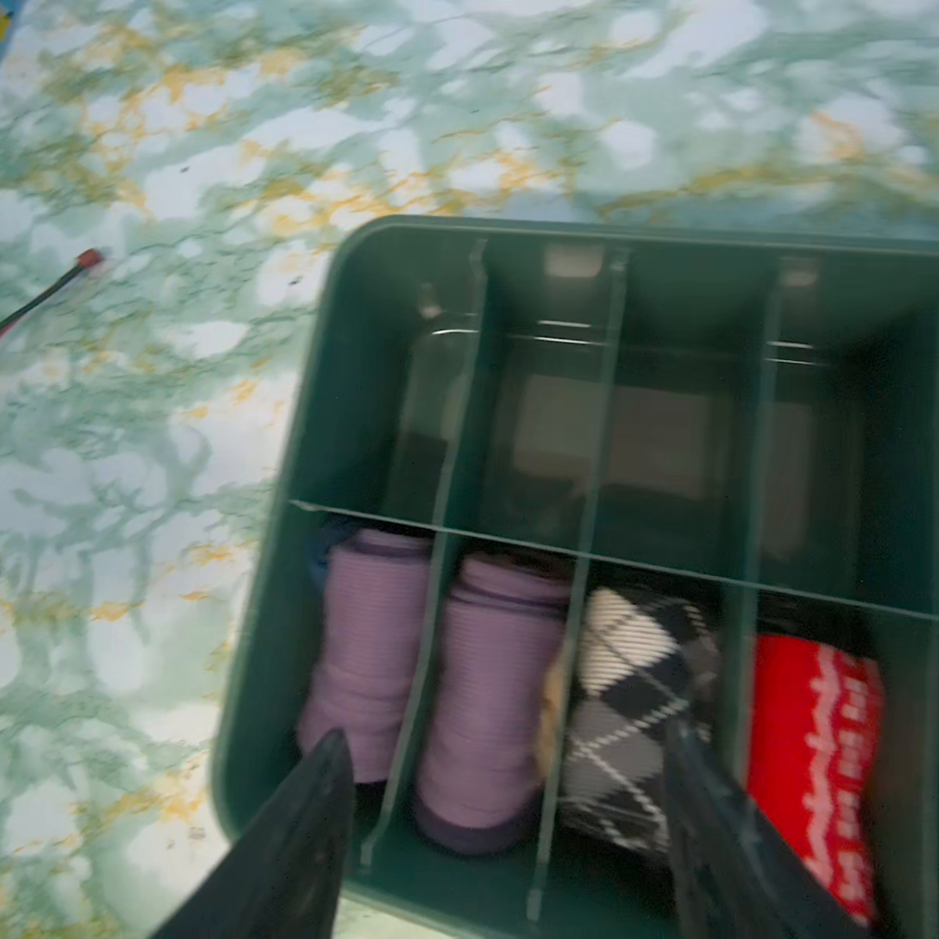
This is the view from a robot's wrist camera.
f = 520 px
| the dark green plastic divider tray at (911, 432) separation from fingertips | 200 mm |
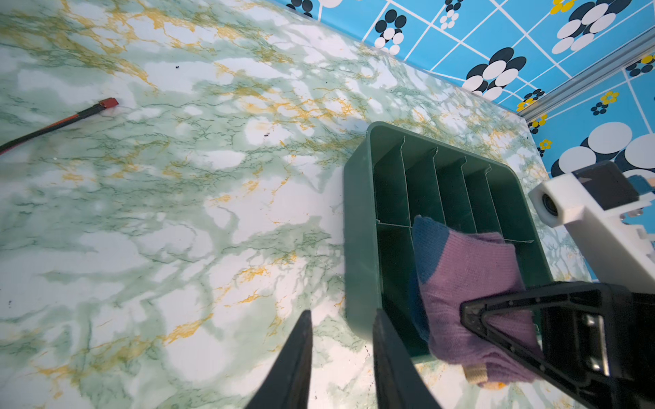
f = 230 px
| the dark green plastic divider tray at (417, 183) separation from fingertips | 271 mm |
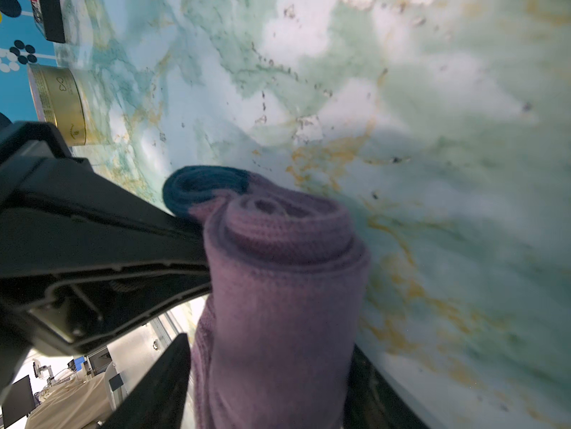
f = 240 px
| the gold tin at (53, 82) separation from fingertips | 383 mm |
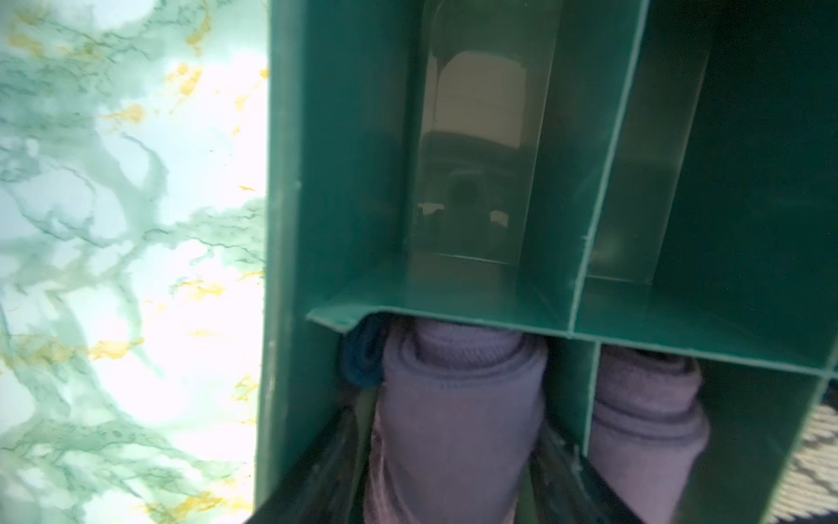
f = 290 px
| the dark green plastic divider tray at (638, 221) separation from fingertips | 113 mm |
